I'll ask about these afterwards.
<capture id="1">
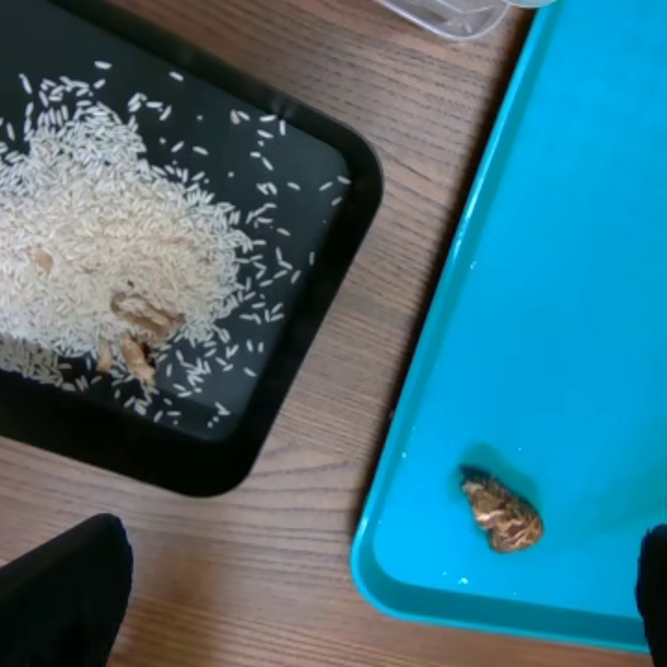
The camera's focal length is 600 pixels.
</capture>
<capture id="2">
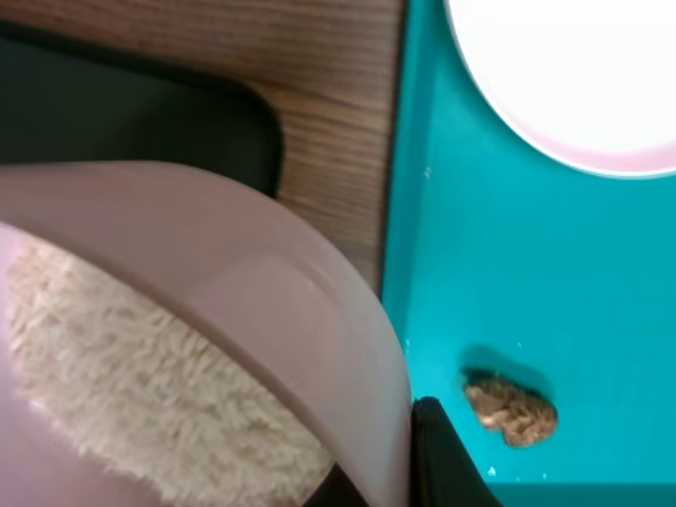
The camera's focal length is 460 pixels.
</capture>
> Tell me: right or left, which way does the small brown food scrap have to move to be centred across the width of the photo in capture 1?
left
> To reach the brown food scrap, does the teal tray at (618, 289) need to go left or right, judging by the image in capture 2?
left
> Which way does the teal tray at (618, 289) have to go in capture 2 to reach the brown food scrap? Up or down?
down
